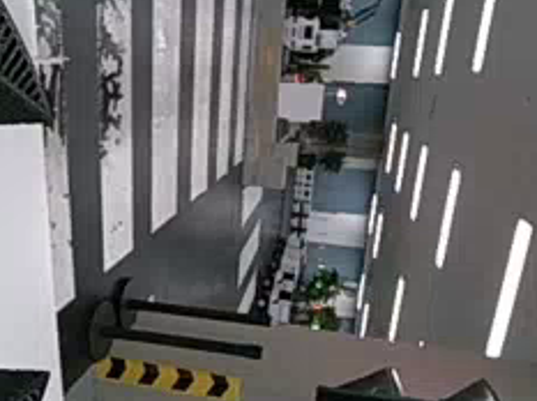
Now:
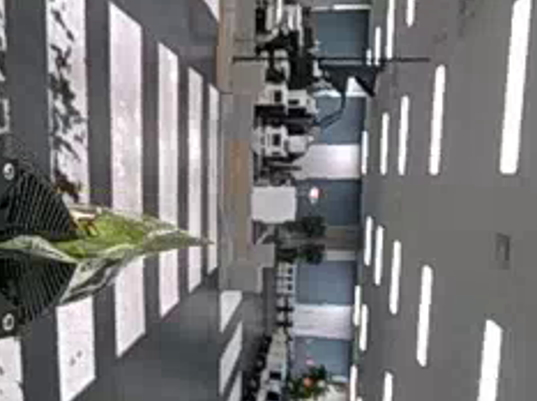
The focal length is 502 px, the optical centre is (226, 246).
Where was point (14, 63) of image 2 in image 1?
out of view
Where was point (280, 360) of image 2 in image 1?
[293, 263]
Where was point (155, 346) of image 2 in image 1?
[185, 229]
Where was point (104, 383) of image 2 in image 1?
[141, 256]
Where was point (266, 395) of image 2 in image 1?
[279, 293]
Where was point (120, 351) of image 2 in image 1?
[155, 228]
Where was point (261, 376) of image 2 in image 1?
[275, 276]
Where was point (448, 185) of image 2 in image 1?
[492, 81]
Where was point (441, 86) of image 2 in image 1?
out of view
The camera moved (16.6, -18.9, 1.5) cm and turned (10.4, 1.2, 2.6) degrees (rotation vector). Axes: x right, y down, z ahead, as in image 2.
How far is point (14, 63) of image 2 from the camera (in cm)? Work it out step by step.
In image 1: out of view, so can't triangulate
Depth by eye ≈ 209.7 cm
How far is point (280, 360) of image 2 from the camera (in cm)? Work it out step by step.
In image 1: (293, 263)
Lens distortion: small
With the camera's turn undone = (293, 263) rotated by (-10.4, -1.2, -2.6) degrees = (286, 353)
Disparity in y = 353 − 360 = -7 px, too small to triangulate
Depth by eye ≈ 1133.0 cm
